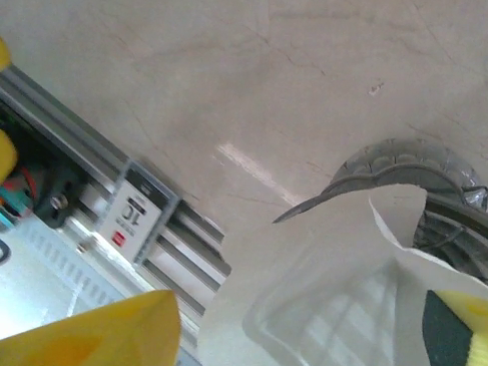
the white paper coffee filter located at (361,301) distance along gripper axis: 52mm.
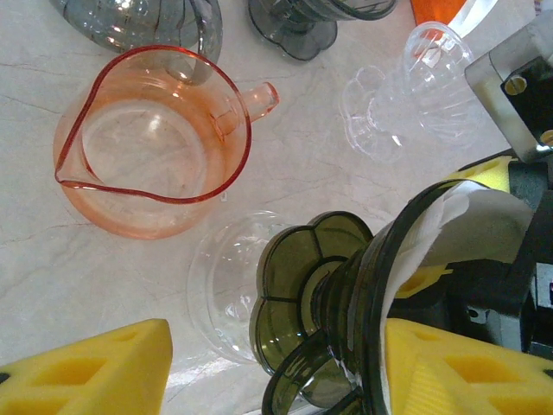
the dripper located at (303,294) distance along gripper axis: 62mm.
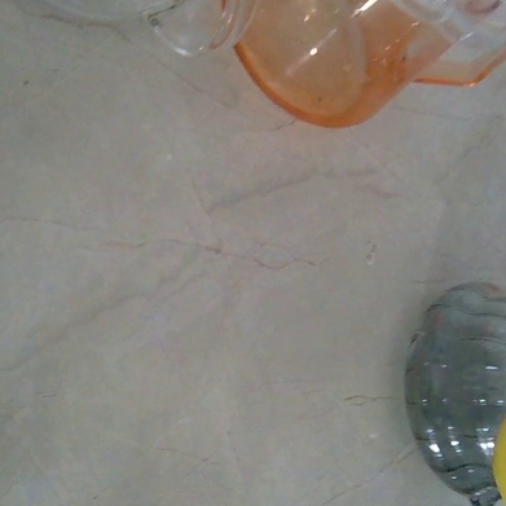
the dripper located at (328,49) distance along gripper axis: 216mm.
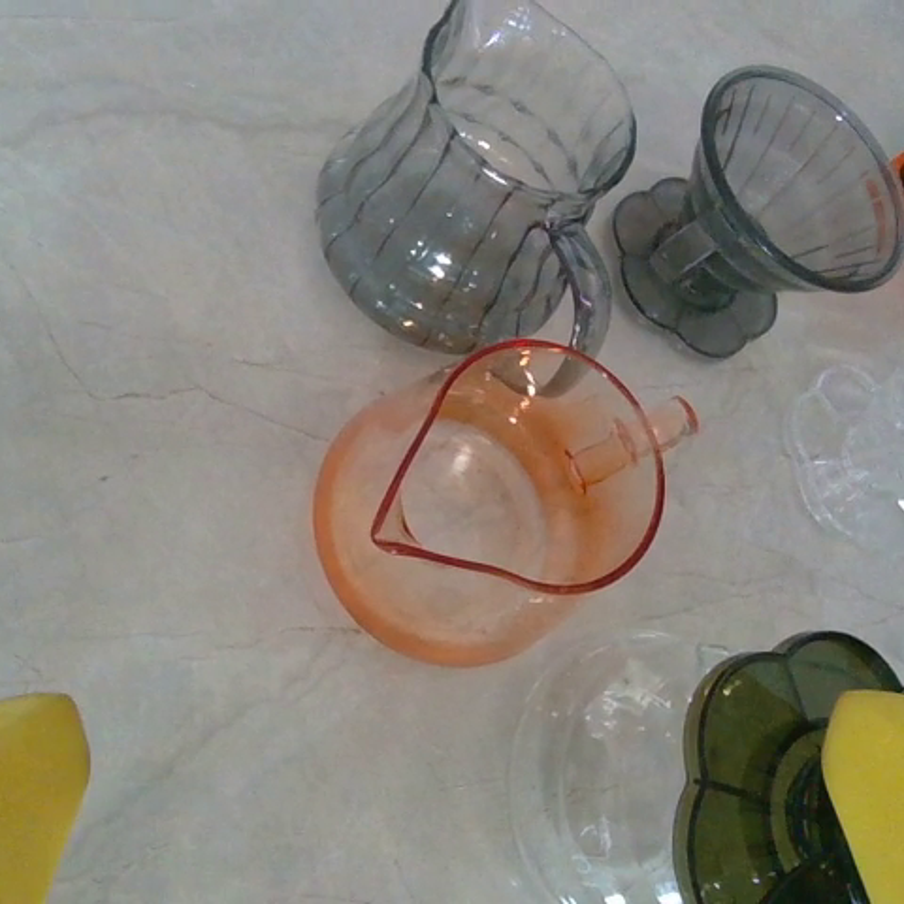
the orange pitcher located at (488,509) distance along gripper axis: 185mm.
